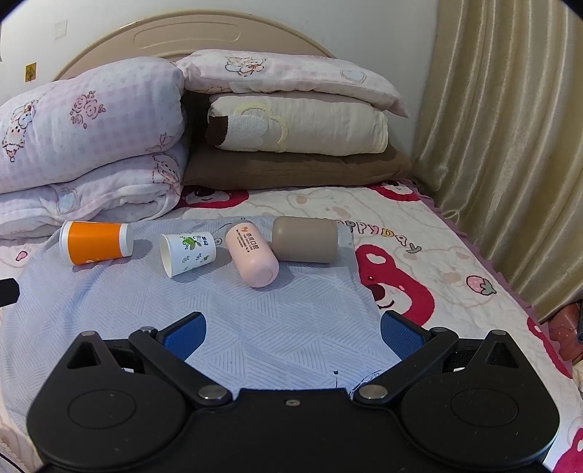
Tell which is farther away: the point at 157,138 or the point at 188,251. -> The point at 157,138 is more distant.
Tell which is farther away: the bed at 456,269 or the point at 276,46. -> The point at 276,46 is more distant.
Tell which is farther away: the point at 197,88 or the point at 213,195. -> The point at 213,195 is more distant.
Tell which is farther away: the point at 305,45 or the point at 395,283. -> The point at 305,45 is more distant.
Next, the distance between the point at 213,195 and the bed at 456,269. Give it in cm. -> ~61.5 centimeters
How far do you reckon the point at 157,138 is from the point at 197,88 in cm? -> Around 16.9 centimeters, point to point.
